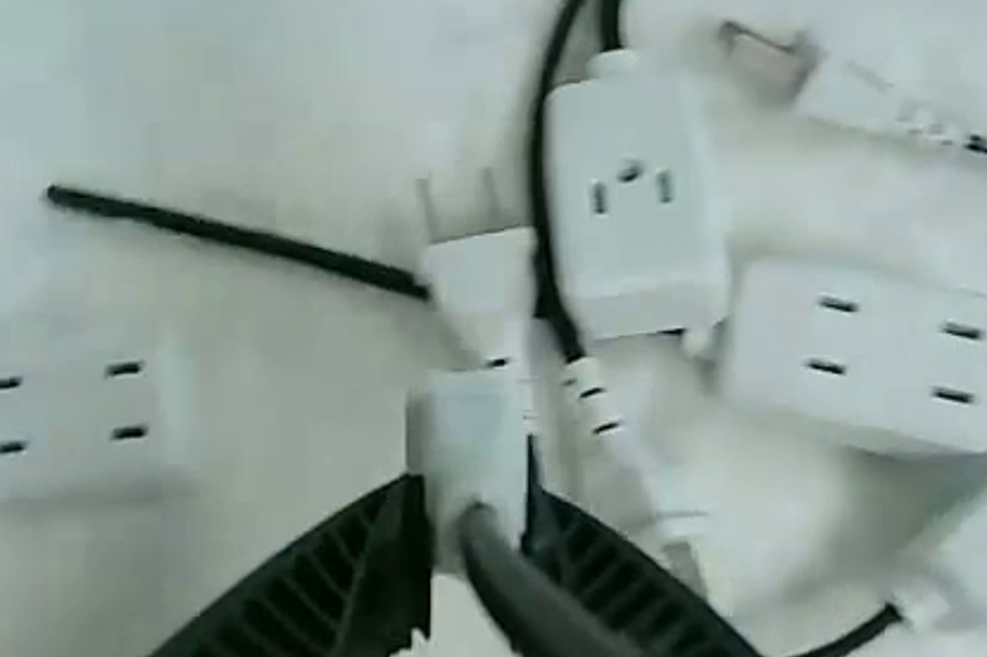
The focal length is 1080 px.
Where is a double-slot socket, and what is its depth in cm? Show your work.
Pixel: (888, 355)
Endpoints: (848, 444), (885, 277)
Size in the image = √((885 − 848)² + (444 − 277)²) = 171 px
True size ≈ 3.2 cm
Distance from the camera = focal length × true size / size in the image = 1080 × 3.2 / 171 = 20.2 cm
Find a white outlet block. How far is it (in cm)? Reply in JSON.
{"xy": [636, 210], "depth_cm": 19.7}
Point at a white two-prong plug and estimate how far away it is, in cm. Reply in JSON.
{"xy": [467, 441], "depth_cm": 13.3}
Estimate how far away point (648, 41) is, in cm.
23.5
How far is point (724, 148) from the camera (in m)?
0.227
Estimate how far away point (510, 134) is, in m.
0.230
